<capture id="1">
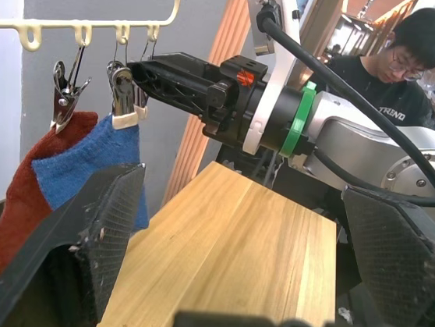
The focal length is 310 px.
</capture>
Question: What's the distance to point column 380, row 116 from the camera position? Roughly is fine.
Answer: 7 inches

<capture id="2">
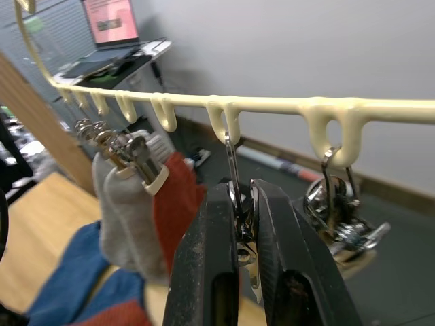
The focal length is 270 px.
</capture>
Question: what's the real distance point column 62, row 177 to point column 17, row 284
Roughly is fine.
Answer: 8 inches

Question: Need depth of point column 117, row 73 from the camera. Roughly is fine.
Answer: 41 inches

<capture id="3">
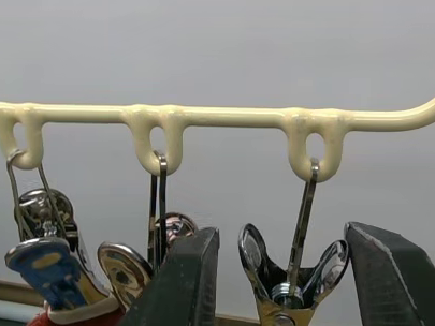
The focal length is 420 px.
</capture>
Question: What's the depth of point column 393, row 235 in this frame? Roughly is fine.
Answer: 3 inches

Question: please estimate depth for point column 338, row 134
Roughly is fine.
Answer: 5 inches

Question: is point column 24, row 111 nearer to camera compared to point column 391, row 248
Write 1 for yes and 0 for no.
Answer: 0

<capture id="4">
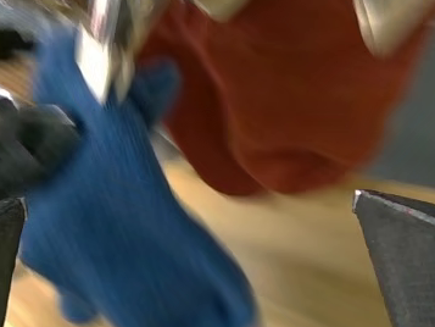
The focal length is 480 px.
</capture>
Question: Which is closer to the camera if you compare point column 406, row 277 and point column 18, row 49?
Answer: point column 406, row 277

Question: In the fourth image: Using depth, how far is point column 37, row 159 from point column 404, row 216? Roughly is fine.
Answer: 6 inches

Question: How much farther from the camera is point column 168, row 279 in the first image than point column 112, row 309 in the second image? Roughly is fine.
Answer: 4 inches

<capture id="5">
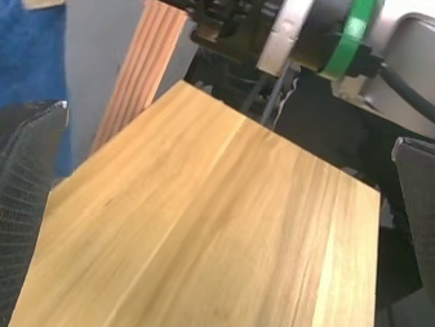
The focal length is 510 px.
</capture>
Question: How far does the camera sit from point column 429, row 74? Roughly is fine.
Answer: 8 inches

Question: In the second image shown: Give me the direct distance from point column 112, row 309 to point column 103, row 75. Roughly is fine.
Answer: 40 inches

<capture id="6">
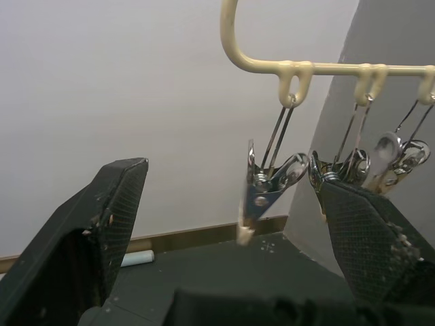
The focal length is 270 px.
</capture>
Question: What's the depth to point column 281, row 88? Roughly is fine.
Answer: 7 inches

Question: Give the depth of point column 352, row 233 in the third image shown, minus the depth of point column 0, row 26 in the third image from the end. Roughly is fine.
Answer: -4 inches

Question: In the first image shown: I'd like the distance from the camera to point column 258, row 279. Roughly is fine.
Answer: 17 inches

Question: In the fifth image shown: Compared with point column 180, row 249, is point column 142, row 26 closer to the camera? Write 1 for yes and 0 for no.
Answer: 0

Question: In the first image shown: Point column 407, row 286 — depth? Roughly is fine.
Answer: 3 inches

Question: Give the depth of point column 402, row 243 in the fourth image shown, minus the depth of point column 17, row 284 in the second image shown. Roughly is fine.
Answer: -12 inches

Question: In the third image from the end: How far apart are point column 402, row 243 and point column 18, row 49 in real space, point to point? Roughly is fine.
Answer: 8 inches

